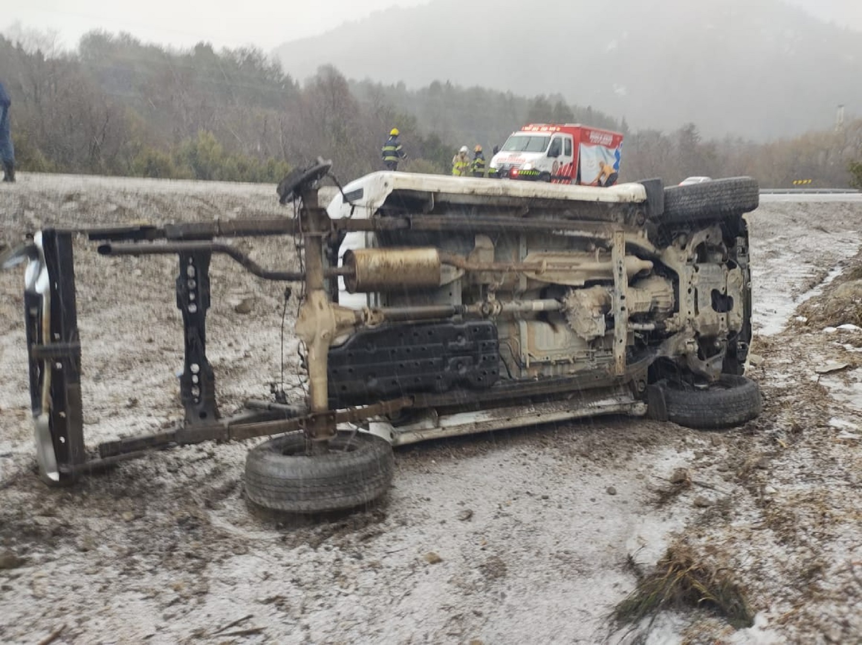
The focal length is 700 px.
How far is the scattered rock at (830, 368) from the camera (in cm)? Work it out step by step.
Edge pixels: (814, 372), (849, 363)
Physical size: about 32.4 cm
Apparent size = sqrt((849 - 814)^2 + (372 - 363)^2) = 36 px
Depth = focal length * physical size / apparent size = 700 * 32.4 / 36 = 630.0 cm
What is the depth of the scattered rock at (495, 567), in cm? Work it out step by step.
Edge pixels: (479, 568), (507, 568)
Physical size: about 12.8 cm
Apparent size = 507 - 479 = 28 px
Depth = focal length * physical size / apparent size = 700 * 12.8 / 28 = 320.0 cm
